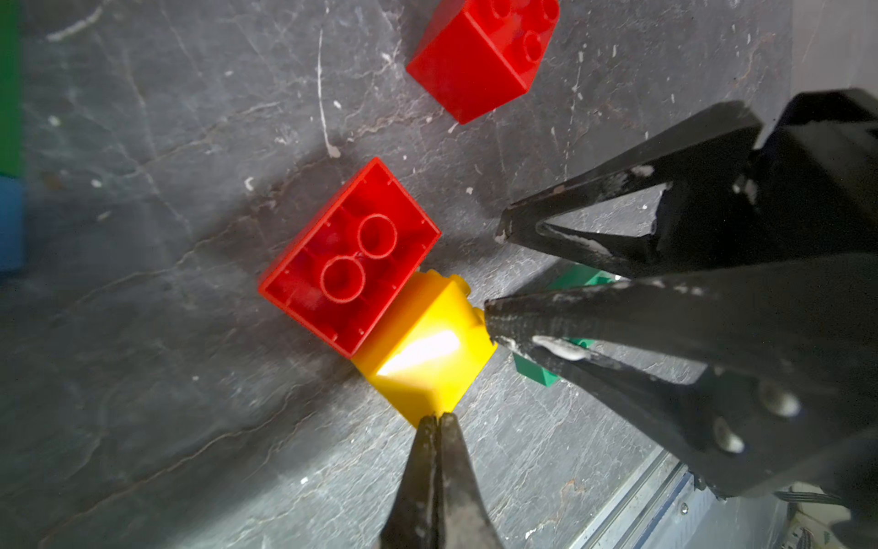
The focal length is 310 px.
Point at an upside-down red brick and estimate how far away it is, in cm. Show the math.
Position in the image: (349, 259)
Opposite edges: (311, 220), (401, 288)
Size in the image = √((401 − 311)² + (288 − 220)²) = 113 px
Real size ≈ 3.2 cm
Depth = focal length × real size / size in the image = 310 × 3.2 / 113 = 8.8 cm
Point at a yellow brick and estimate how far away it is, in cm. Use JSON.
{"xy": [428, 351], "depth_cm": 9.7}
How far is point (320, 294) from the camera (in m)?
0.092
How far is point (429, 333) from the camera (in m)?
0.097
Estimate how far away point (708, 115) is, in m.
0.102
